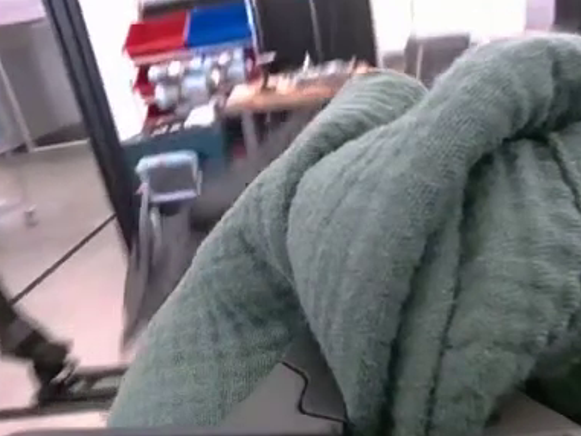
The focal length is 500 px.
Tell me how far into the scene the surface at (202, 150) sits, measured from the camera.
256.1 cm
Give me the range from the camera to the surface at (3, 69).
437.7 cm
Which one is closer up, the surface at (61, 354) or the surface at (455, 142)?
the surface at (455, 142)
